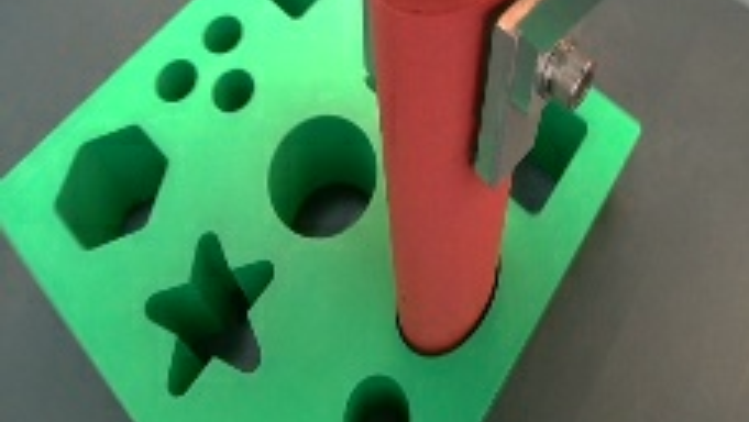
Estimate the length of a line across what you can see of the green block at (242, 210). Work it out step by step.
Physical size ≈ 22.9 cm
Edge pixels: (92, 99), (492, 396)
Apparent size = √((492 - 92)² + (396 - 99)²) = 498 px
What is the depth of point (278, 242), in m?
0.237
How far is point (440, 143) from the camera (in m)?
0.136
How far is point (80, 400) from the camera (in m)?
0.258
